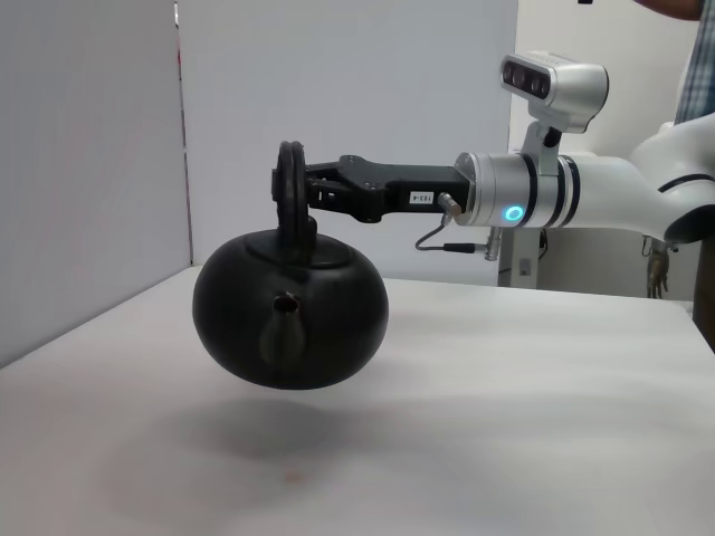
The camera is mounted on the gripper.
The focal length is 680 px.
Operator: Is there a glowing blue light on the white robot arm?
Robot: Yes, a blue light is glowing on the arm.
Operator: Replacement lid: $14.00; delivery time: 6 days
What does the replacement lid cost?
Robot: The replacement lid costs $14.00.
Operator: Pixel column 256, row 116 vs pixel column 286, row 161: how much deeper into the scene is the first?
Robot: 418 millimeters
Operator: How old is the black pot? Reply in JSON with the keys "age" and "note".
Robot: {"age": null, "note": "The pot's age can't be told from the photo."}
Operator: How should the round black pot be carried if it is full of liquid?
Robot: Keep it upright and move slowly.
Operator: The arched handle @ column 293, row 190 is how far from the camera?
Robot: 408 millimeters
